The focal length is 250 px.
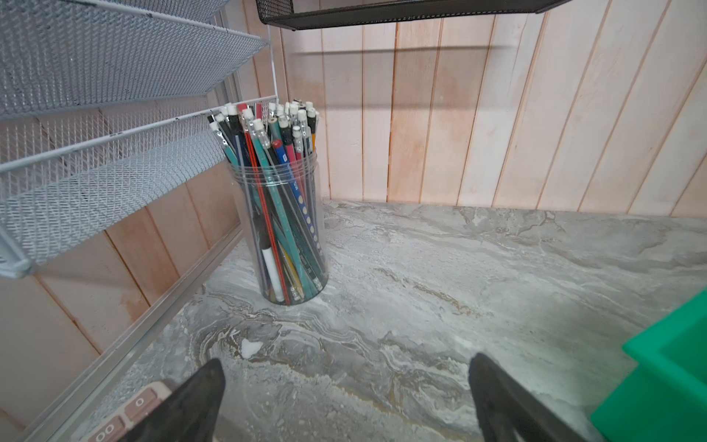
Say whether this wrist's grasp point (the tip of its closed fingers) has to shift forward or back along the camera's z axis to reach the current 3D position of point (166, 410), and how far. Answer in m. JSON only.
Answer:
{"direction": "back", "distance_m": 0.028}

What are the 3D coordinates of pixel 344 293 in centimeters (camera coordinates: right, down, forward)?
(-0.4, 7.5, 28.5)

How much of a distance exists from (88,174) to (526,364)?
344mm

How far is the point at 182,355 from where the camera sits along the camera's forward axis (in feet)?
0.760

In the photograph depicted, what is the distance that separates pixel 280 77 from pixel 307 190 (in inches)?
11.38

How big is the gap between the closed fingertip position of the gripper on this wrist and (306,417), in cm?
12.9

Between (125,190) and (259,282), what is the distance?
14.4cm

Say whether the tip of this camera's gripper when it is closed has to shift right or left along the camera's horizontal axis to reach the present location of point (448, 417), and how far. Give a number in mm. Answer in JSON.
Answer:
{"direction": "right", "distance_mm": 74}

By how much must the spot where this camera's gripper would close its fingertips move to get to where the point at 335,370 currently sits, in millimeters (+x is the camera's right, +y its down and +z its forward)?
(-11, 68, 119)

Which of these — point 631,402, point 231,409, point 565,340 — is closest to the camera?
point 631,402

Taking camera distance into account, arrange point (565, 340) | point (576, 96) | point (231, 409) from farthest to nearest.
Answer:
point (576, 96)
point (565, 340)
point (231, 409)

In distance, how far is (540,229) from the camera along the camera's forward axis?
14.58 inches

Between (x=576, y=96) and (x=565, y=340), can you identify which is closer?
(x=565, y=340)

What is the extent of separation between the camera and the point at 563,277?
29.3 cm

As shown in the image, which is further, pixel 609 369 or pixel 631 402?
pixel 609 369

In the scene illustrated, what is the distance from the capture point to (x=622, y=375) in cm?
20.1

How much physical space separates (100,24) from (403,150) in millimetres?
385

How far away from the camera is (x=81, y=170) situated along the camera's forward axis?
143 millimetres

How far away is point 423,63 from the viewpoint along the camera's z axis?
38.0 cm

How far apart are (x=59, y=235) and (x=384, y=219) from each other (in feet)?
1.160

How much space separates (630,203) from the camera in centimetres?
42.4

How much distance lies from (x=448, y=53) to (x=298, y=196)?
1.068ft

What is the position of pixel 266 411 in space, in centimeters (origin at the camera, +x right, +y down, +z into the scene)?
(-6.3, 13.5, 19.1)

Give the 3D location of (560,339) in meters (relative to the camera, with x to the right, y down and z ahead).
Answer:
(0.198, 0.100, 0.229)

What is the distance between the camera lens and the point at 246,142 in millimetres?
196

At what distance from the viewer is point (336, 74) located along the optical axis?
406mm

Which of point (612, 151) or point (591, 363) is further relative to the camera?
point (612, 151)
